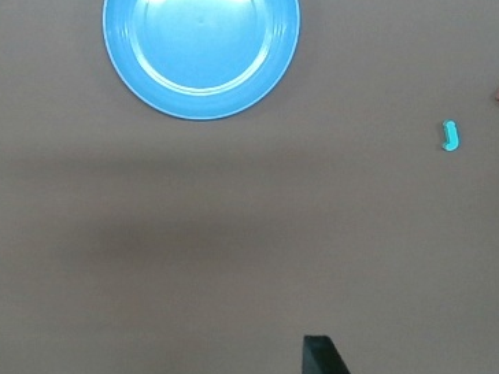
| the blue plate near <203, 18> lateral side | Right. |
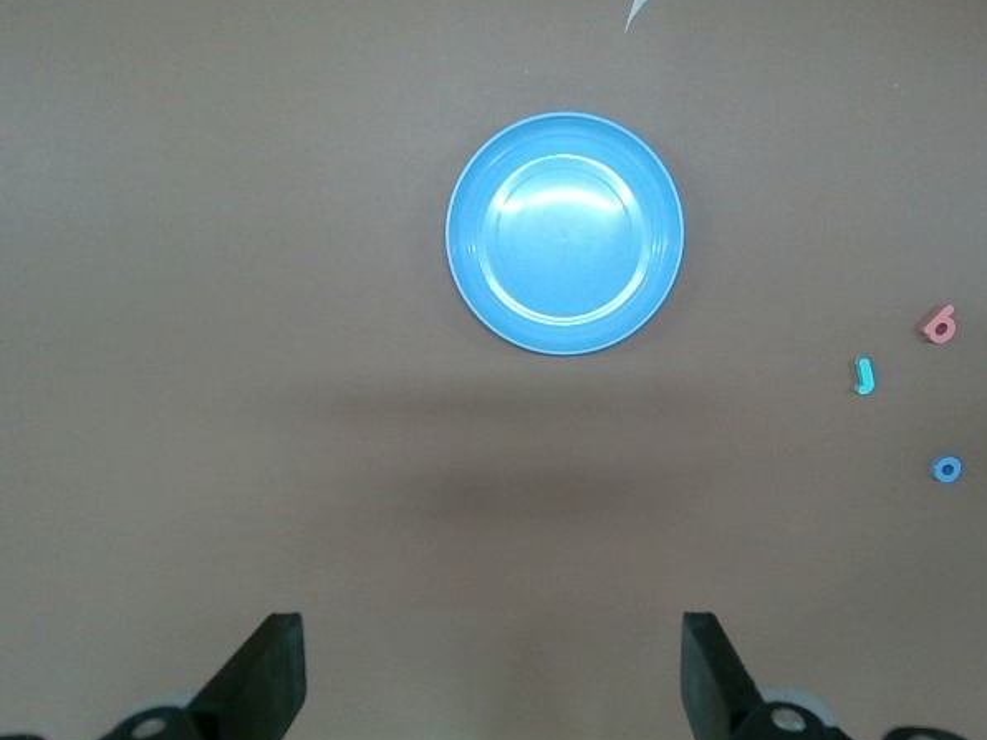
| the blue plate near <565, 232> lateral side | Right. |
